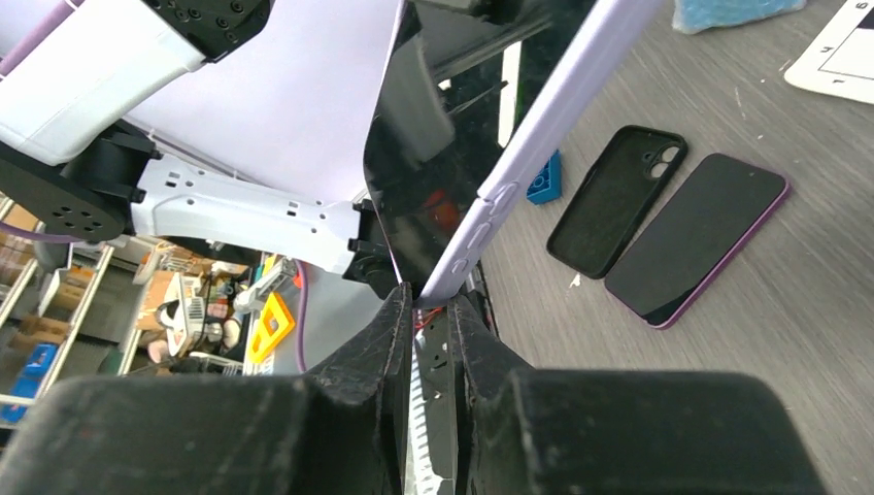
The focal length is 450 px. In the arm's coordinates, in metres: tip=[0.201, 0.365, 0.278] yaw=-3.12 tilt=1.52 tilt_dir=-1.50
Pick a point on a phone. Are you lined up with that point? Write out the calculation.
Phone: at (733, 193)
Where the gripper would land if it went straight down: (430, 299)
Offset right in the image ≈ 0.087 m
Offset up in the image ≈ 0.163 m
Image right, in the arm's axes = (cos(yaw), sin(yaw)) = (cos(-3.12), sin(-3.12)) = (-1.000, -0.022)
Image up, in the arm's axes = (-sin(yaw), cos(yaw)) = (0.022, -1.000)
Move = offset right × image right + offset up × image up = 0.087 × (-1.000, -0.022) + 0.163 × (0.022, -1.000) = (-0.083, -0.165) m
Goal = tip + move = (0.201, 0.365) + (-0.083, -0.165) = (0.118, 0.200) m
Length of the move = √((-0.083)² + (-0.165)²) = 0.185 m
Lined up (within 0.02 m)? 0.185 ≥ 0.02, so no
